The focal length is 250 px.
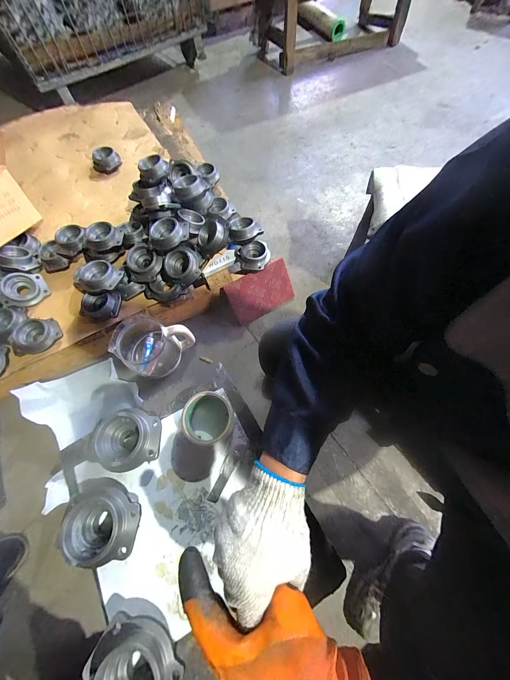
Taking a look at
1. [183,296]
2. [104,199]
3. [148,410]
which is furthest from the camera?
[104,199]

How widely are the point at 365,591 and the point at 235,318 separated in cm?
77.2

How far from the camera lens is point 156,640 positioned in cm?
33.8

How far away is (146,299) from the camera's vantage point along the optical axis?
0.778 metres

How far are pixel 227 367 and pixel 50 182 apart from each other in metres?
1.058

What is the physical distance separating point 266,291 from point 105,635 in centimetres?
79.5

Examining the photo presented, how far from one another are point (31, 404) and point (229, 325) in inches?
23.59

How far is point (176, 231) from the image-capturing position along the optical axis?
2.252 ft

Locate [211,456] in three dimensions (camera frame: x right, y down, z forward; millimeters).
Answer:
(-80, 212, 456)

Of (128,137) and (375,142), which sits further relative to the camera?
(375,142)

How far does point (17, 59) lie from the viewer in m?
1.228

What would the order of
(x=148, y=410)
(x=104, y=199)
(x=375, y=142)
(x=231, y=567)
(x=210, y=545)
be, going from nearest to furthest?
(x=231, y=567) → (x=210, y=545) → (x=148, y=410) → (x=104, y=199) → (x=375, y=142)

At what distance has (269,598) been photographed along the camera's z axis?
210 mm

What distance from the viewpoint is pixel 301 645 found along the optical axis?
0.647 ft

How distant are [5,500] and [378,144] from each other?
80.16 inches

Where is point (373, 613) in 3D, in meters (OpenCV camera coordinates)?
(0.255, 0.591, 0.539)

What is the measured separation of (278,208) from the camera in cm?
109.7

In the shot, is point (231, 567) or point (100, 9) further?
point (100, 9)

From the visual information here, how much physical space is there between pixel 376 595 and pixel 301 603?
1.736 feet

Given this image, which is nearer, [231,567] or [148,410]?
[231,567]

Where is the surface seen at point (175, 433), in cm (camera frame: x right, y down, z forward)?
(-14.9, 17.6, 46.9)

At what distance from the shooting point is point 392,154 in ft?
4.125

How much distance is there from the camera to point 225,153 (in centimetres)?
126.2
